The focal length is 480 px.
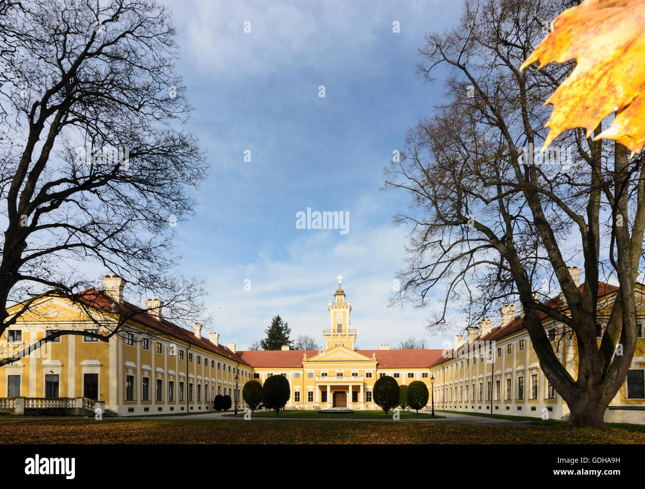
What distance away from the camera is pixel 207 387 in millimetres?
55219

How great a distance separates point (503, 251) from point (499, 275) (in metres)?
1.18

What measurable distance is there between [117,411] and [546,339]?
28.2m

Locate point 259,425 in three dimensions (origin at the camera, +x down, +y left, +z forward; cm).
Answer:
(728, 255, 1942)

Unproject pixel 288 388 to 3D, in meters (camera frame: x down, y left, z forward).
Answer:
(12.43, 2.94, 41.62)

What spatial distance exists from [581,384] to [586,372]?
0.48 meters

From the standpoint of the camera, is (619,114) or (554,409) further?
(554,409)

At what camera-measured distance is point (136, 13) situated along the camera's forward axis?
53.2 ft

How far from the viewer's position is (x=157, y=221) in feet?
52.6

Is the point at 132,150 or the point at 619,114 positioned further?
the point at 132,150

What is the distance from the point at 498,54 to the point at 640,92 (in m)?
19.9

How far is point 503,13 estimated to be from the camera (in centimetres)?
1725

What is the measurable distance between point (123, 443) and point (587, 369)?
15288 millimetres

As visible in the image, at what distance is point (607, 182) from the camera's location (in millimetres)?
8797

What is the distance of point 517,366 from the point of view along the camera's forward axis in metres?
38.1

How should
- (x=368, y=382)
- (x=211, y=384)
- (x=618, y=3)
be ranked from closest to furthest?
(x=618, y=3) < (x=211, y=384) < (x=368, y=382)

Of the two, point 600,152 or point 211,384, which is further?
point 211,384

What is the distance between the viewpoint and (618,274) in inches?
585

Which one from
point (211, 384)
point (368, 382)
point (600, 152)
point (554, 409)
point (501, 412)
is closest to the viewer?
point (600, 152)

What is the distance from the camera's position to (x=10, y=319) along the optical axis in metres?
15.6

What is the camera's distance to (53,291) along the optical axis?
1513 cm

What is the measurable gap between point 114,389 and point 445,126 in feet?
93.5

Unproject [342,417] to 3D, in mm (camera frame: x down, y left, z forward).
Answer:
(12243, -1386, 34062)
